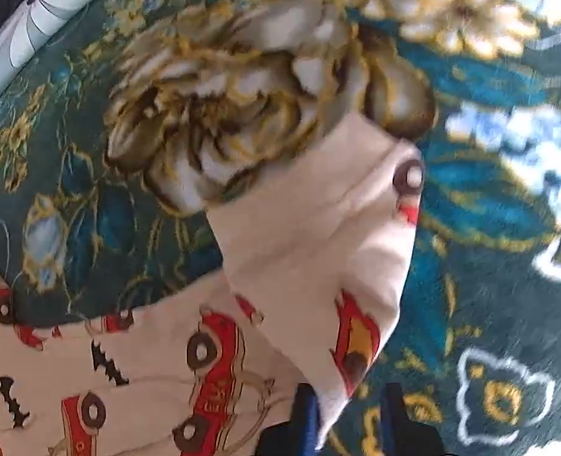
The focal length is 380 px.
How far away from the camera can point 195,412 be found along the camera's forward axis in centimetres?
18.7

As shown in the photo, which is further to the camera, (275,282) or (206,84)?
(206,84)

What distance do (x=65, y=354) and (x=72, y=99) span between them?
0.22 metres

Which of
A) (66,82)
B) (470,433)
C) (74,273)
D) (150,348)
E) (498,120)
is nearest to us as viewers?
(470,433)

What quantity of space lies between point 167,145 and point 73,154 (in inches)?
4.15

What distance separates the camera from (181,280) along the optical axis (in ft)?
0.72

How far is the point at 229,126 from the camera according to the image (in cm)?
22.9

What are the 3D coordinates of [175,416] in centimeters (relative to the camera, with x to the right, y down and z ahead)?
(-6.4, 10.4, 19.1)

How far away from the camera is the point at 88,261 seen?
0.825 ft

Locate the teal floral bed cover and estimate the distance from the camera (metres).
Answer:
(531, 243), 0.159 metres

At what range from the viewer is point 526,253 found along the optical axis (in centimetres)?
15.8

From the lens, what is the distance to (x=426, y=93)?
0.637 feet

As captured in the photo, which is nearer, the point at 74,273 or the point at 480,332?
the point at 480,332

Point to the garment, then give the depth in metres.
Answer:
(335, 257), 0.178 metres

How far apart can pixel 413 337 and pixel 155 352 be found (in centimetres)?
15.0

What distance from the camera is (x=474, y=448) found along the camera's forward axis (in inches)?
5.68

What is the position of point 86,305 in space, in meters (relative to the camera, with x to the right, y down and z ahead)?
(-0.144, 0.050, 0.246)

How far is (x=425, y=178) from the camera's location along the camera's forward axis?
0.18 metres

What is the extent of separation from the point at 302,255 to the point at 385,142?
0.249ft
